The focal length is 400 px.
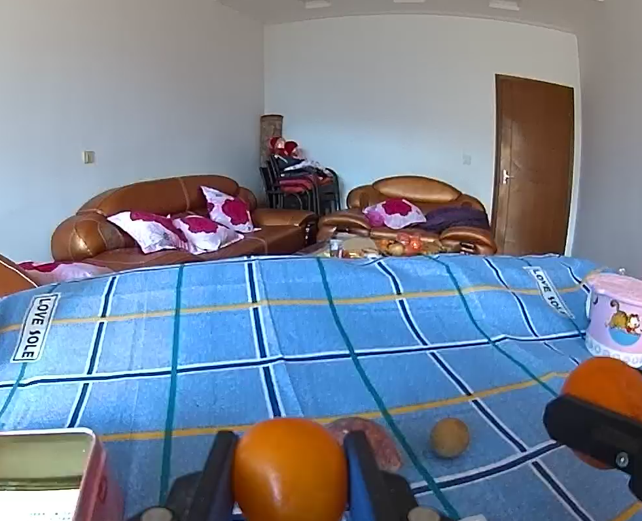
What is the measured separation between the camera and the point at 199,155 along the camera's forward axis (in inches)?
139.87

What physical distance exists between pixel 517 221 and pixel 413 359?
4.21 metres

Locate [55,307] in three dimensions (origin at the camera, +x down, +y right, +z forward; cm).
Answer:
(3.8, -28.1, 35.6)

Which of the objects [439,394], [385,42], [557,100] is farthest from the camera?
[385,42]

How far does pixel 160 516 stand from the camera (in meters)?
0.07

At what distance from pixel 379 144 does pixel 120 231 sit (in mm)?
2969

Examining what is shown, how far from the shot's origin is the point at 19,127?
184.8 centimetres

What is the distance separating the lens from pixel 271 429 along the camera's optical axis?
0.328 feet

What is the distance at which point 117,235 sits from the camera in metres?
2.18

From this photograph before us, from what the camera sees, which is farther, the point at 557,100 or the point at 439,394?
the point at 557,100

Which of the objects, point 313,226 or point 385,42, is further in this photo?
point 385,42

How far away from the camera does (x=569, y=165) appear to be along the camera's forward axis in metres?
3.68

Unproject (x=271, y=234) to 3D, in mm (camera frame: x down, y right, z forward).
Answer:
(-206, -380, 3084)

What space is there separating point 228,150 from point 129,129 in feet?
4.34

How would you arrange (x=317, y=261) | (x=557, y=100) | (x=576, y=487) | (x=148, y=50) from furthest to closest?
(x=557, y=100) → (x=148, y=50) → (x=317, y=261) → (x=576, y=487)

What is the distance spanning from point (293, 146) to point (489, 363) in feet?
13.67

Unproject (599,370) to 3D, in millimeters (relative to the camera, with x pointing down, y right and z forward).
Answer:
(36, 111, 126)

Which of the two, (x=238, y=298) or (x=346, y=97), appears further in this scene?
(x=346, y=97)

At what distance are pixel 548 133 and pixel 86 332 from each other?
14.950 ft

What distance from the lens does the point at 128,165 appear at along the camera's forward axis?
2765mm

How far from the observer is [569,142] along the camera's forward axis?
363.0cm

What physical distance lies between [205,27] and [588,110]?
154.67 inches

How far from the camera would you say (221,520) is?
0.250ft
